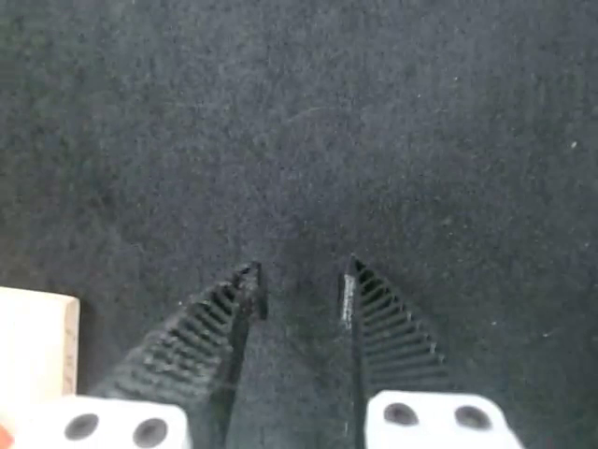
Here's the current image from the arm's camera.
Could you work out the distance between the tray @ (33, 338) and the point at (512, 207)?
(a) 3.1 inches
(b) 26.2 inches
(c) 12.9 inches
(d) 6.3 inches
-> d
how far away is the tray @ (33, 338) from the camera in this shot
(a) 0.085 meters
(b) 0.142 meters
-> b
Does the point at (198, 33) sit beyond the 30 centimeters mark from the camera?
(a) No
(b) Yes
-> a
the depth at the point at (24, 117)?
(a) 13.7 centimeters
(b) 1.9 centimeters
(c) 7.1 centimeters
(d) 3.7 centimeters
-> a
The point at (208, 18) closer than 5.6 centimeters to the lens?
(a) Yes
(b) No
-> b
